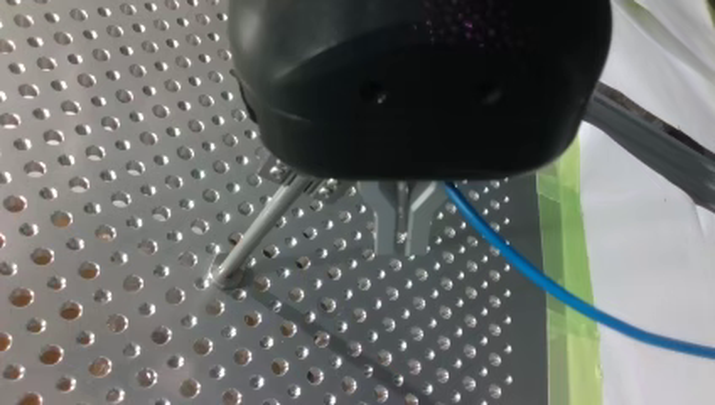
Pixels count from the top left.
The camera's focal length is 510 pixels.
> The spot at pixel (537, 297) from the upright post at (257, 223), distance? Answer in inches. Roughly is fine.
Around 9 in.
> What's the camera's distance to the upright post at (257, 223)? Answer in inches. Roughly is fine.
That's 8 in.
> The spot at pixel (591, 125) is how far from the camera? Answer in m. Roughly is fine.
It's about 0.49 m away.
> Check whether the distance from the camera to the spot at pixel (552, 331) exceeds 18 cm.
Yes.
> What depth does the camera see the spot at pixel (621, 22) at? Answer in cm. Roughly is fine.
Maybe 65 cm.
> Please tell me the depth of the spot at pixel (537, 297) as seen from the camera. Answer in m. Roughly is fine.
I'd estimate 0.37 m.
